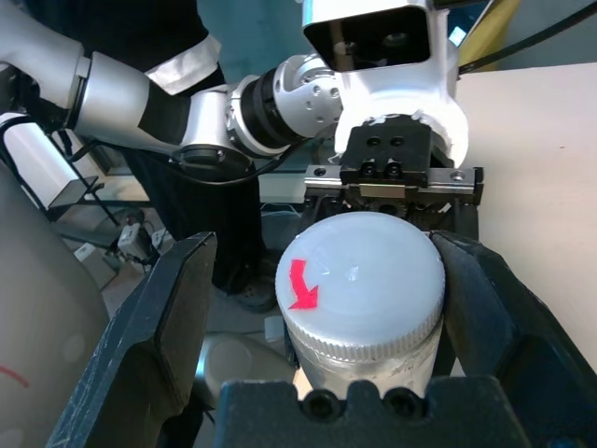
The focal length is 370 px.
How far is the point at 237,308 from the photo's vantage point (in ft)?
4.301

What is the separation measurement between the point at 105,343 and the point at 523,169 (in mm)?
469

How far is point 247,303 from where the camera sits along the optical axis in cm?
125.4

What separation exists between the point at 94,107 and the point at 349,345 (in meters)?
0.302

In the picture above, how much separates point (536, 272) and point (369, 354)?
301 mm

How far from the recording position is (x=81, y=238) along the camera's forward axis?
1.297 metres

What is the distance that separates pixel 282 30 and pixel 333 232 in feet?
4.356

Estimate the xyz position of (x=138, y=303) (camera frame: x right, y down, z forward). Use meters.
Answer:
(-0.036, 0.019, 0.086)

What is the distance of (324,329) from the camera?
0.309 feet

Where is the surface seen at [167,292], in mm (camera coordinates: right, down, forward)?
(-31, 17, 89)

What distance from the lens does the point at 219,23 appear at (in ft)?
4.103

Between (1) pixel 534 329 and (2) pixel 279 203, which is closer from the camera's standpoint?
(1) pixel 534 329

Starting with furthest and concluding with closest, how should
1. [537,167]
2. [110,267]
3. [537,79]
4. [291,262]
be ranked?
[110,267]
[537,79]
[537,167]
[291,262]

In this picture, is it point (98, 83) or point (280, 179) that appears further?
point (280, 179)

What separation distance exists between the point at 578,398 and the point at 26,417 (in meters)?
0.283

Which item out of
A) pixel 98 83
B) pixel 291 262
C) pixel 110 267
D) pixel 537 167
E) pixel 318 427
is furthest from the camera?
pixel 110 267

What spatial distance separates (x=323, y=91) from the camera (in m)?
0.271

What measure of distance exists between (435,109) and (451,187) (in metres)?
0.060

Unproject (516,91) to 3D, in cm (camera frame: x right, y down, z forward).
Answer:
(34.2, -20.3, 55.9)

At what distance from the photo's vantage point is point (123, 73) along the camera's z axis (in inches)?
12.30

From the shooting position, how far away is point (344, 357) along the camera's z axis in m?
0.094

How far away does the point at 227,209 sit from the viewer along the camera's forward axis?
1.024 m

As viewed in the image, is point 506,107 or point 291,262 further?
point 506,107
